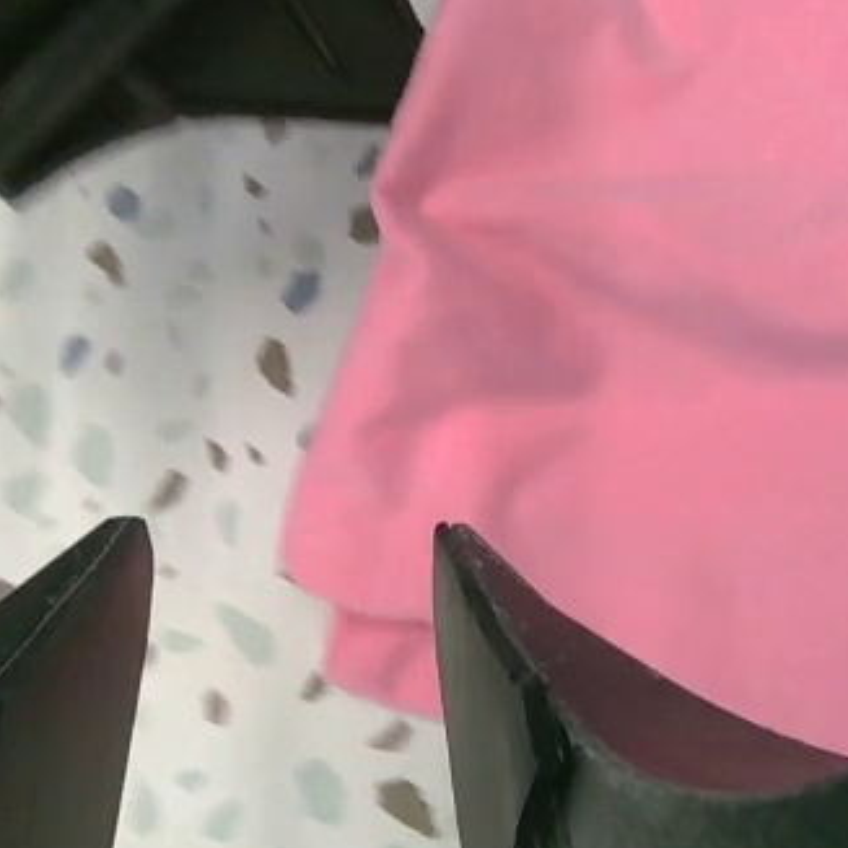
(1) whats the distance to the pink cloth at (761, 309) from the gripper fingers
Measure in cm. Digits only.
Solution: 15.5
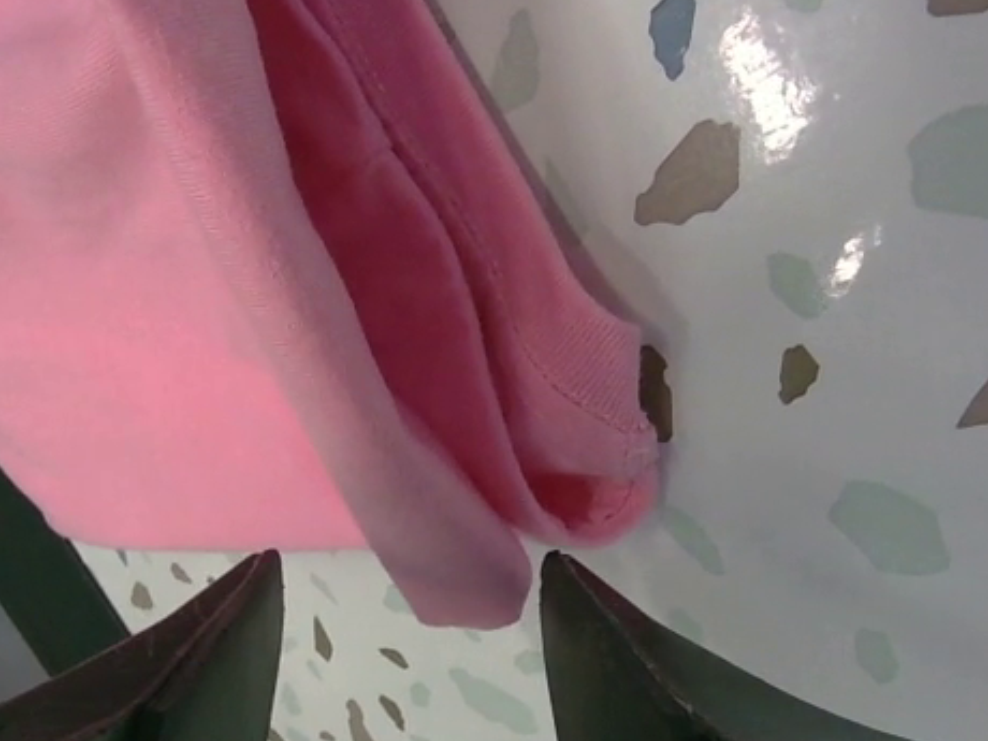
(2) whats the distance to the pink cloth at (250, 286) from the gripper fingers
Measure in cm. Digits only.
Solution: 5.9
